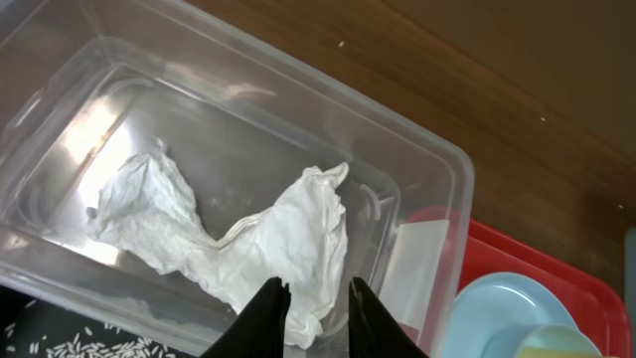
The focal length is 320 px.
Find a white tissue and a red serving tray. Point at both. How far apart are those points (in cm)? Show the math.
White tissue: pixel (283, 243), depth ≈ 25.7 cm
Red serving tray: pixel (498, 254), depth ≈ 34.7 cm
Offset in the image plane ≈ 22.5 cm
Depth offset = 34.7 - 25.7 = 9.0 cm
Total distance = √(offset in the image plane² + depth offset²) = √(22.5² + 9.0²) = 24.2 cm
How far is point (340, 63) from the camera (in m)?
0.359
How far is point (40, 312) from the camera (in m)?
0.226
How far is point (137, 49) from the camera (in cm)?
28.1
